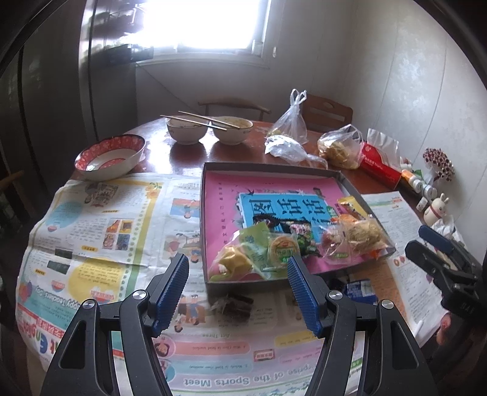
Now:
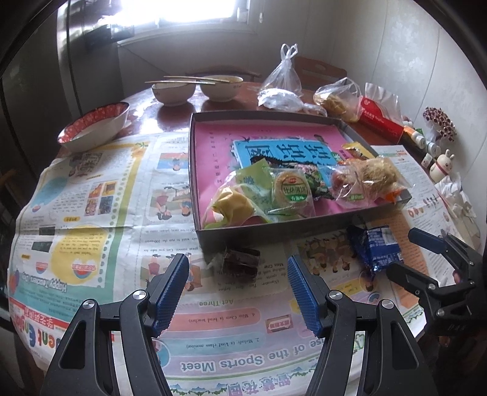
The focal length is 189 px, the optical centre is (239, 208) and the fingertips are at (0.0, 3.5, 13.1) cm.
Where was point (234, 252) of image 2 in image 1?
[233, 299]
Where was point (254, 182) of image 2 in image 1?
[254, 241]
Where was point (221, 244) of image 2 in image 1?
[223, 291]
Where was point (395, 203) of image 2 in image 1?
[377, 258]
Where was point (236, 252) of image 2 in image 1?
[235, 300]
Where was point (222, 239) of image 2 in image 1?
[224, 289]
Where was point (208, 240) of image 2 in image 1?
[214, 288]
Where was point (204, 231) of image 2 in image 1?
[210, 283]
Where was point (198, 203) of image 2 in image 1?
[206, 255]
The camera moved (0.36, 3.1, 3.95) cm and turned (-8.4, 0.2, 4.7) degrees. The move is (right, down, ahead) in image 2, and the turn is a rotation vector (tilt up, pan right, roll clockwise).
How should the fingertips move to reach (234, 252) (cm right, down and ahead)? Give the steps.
Same point in image 1: (233, 299)
Lens distortion: too large to triangulate
Depth ≈ 14.4 cm
Right of the camera = (x - centre x) × depth / focal length = (234 - 239) × 14.4 / 189 = -0.4 cm
Down from the camera = (y - centre y) × depth / focal length = (252 - 208) × 14.4 / 189 = 3.4 cm
Offset = (right, down, depth) - fingertips = (-0.4, 3.4, 14.4) - (0.0, 3.5, 13.1) = (-0.4, -0.1, 1.3) cm
Would the fingertips close on that exact spot? maybe
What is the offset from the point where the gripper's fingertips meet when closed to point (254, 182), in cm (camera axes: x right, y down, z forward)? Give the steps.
Same point in image 1: (254, 241)
Lens distortion: small
Without the rotation = (254, 241) rotated by (8.4, -0.2, -4.7) degrees = (255, 212)
Shift in y = 212 - 182 = 30 px
Pixels from centre = 212 - 208 = 4 px
Depth = (focal length × move down - pixels from centre × move ahead) / shift = (189 × 3.1 - 4 × 3.95) / 30 = (585.9 - 15.8) / 30 = 570.1 / 30 = 19.0 cm
Right of the camera = (x - centre x) × depth / focal length = (254 - 239) × 19.0 / 189 = 1.5 cm
Down from the camera = (y - centre y) × depth / focal length = (182 - 208) × 19.0 / 189 = -2.6 cm
Offset = (right, down, depth) - fingertips = (1.5, -2.6, 19.0) - (0.0, 3.5, 13.1) = (1.5, -6.1, 5.9) cm
Would the fingertips close on that exact spot? no
